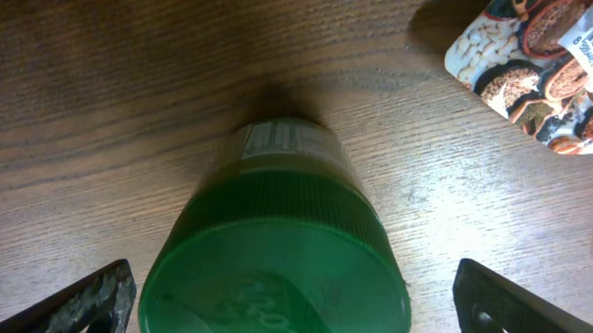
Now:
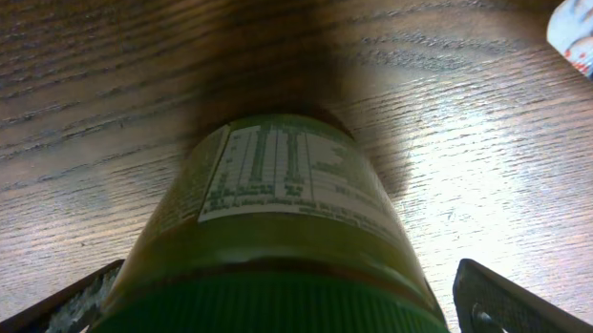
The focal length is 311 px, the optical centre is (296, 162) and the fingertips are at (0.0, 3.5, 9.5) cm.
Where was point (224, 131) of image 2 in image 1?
[249, 126]
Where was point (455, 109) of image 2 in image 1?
[404, 116]
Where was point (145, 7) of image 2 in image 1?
[201, 49]
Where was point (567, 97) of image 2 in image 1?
[478, 108]
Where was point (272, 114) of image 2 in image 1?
[279, 117]
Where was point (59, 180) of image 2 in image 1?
[126, 167]
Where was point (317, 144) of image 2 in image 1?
[308, 133]
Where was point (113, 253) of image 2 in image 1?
[156, 227]
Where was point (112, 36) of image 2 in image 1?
[178, 67]
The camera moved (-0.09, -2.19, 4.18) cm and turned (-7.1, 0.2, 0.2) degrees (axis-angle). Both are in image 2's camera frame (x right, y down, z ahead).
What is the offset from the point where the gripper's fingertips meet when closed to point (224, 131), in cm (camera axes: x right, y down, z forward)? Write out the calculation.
Same point in image 1: (249, 126)
Lens distortion: small
Without the rotation = (249, 126) rotated by (7.1, -0.2, -0.2) degrees = (247, 86)
Disparity in y = 86 - 131 = -45 px
Pixels from centre = 86 - 162 = -76 px
Depth = (focal length * move down - pixels from centre * move ahead) / disparity = (311 * (-2.19) - (-76) * 4.18) / (-45) = (-681.09 - (-317.68)) / (-45) = -363.41 / (-45) = 8.1 cm
Right of the camera = (x - centre x) * depth / focal length = (224 - 296) * 8.1 / 311 = -1.9 cm
Down from the camera = (y - centre y) * depth / focal length = (131 - 162) * 8.1 / 311 = -0.8 cm
From the fingertips = (right, down, depth) - fingertips = (-1.9, -0.8, 8.1) - (0.0, 3.5, 9.5) = (-1.9, -4.3, -1.4) cm
Between the fingers? no
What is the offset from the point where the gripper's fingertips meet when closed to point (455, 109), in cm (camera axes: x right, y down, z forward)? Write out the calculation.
Same point in image 1: (404, 116)
Lens distortion: small
Without the rotation = (404, 116) rotated by (7.1, -0.2, -0.2) degrees = (405, 75)
Disparity in x = 405 - 455 = -50 px
Pixels from centre = 405 - 296 = 109 px
Depth = (focal length * move right - pixels from centre * move ahead) / disparity = (311 * (-0.09) - 109 * 4.18) / (-50) = (-27.99 - 455.62) / (-50) = -483.61 / (-50) = 9.7 cm
Right of the camera = (x - centre x) * depth / focal length = (455 - 296) * 9.7 / 311 = 5.0 cm
Down from the camera = (y - centre y) * depth / focal length = (109 - 162) * 9.7 / 311 = -1.7 cm
From the fingertips = (right, down, depth) - fingertips = (5.0, -1.7, 9.7) - (0.0, 3.5, 9.5) = (5.0, -5.2, 0.2) cm
Between the fingers? no
